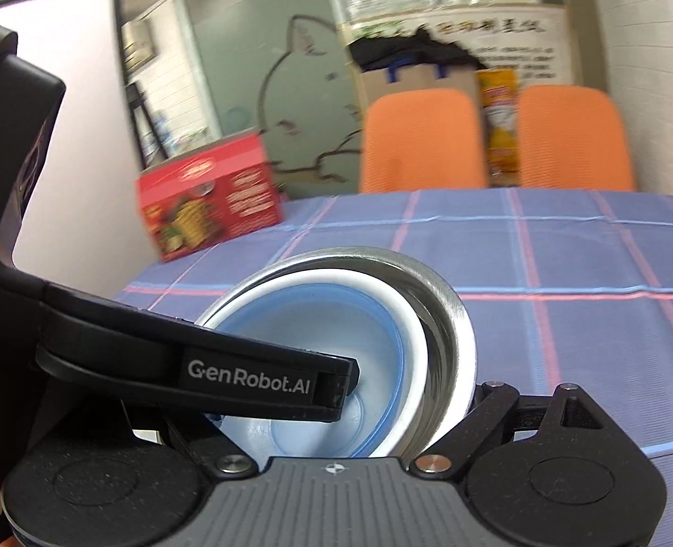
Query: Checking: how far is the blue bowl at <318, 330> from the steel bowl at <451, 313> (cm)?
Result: roughly 6.1 cm
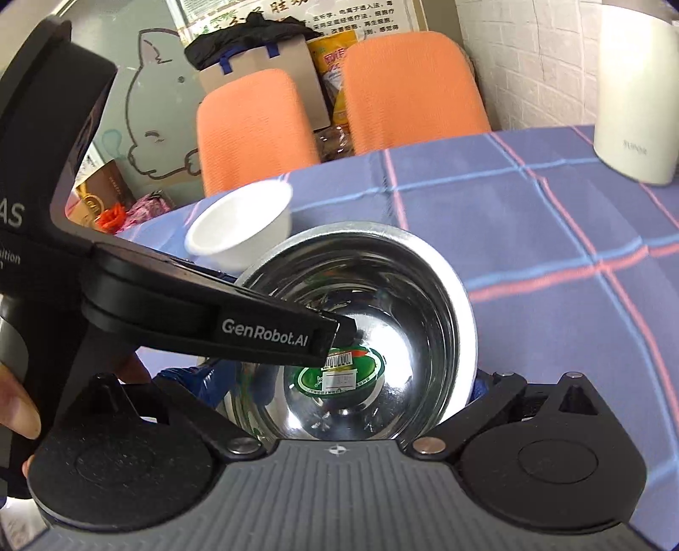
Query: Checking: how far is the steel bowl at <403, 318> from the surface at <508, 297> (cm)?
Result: roughly 10.1 cm
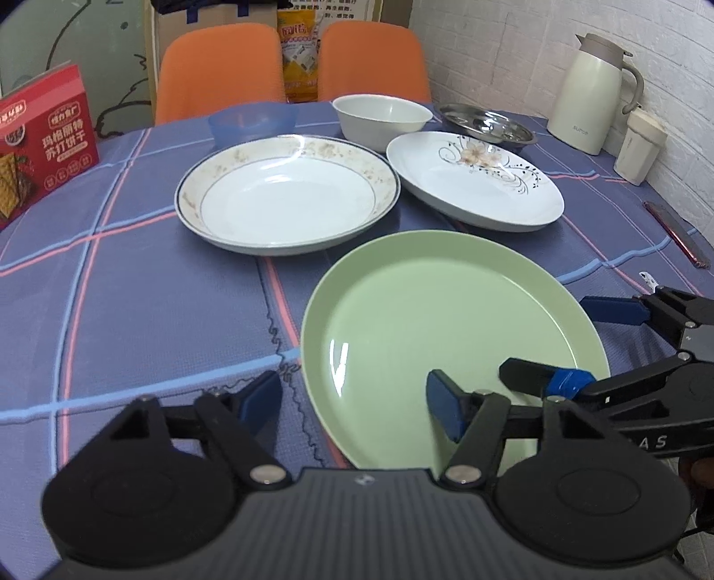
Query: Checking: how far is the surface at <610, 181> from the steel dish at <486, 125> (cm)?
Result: roughly 25.8 cm
